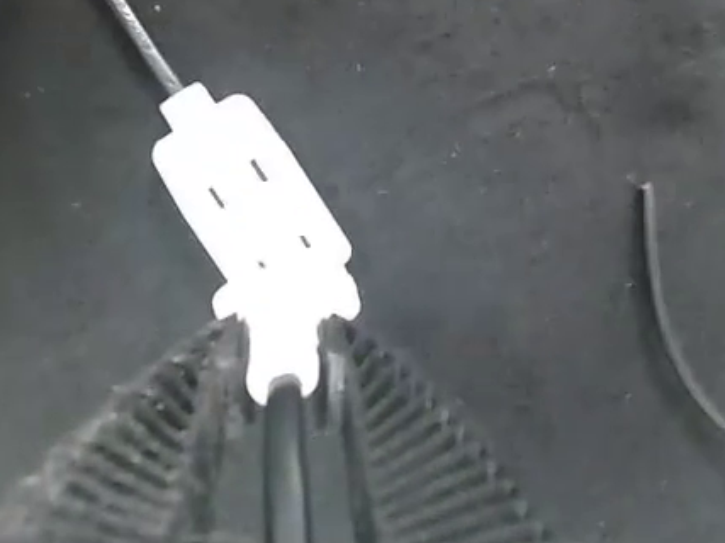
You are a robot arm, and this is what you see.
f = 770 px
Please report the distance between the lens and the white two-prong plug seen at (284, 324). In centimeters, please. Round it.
13 centimeters from the camera.
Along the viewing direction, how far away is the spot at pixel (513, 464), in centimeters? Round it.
Its depth is about 23 centimeters.
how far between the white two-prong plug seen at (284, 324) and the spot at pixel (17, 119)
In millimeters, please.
Approximately 99 millimeters.
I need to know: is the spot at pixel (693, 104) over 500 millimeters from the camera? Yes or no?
No
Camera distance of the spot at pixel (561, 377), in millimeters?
Its depth is about 229 millimeters.
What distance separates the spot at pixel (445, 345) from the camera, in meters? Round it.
0.22 meters or so.
